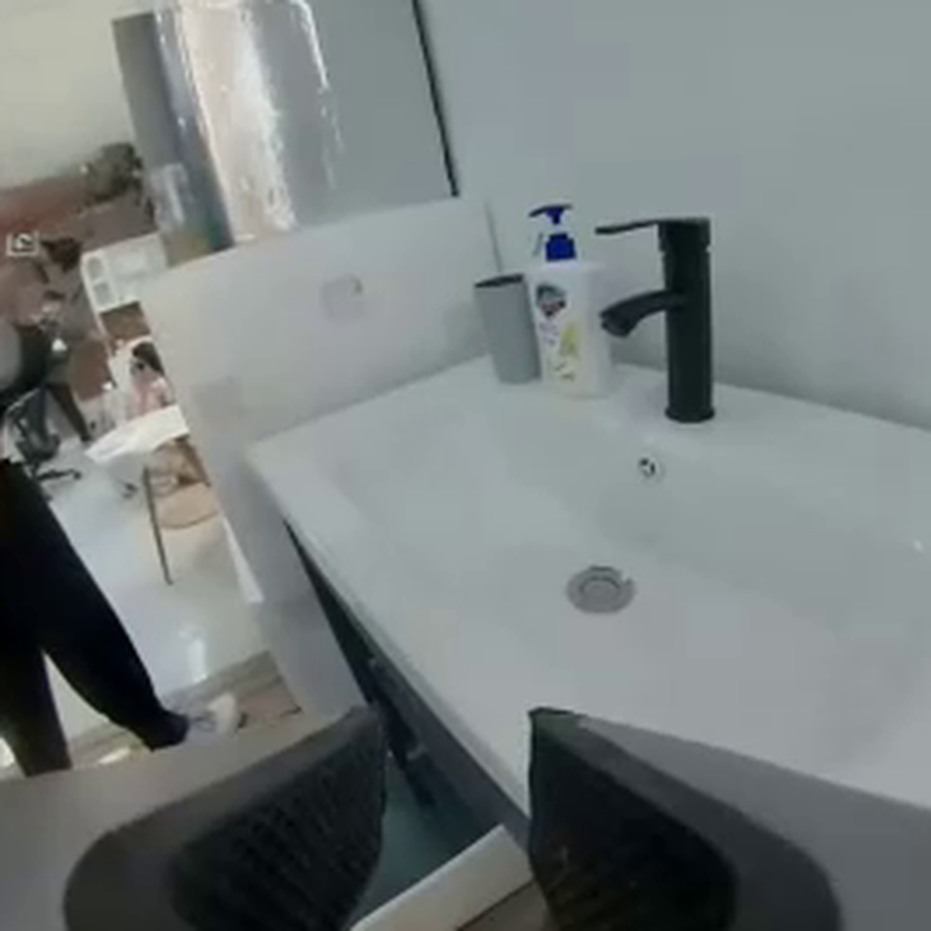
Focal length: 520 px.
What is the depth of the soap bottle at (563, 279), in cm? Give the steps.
Real size ≈ 20.4 cm
Edge pixels: (554, 204), (579, 395)
Size in the image = √((579 − 554)² + (395 − 204)²) = 193 px
Distance from the camera = focal length × real size / size in the image = 520 × 20.4 / 193 = 55.0 cm
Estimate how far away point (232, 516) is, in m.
0.687
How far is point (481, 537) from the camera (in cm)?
57.3
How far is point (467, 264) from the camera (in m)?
0.783
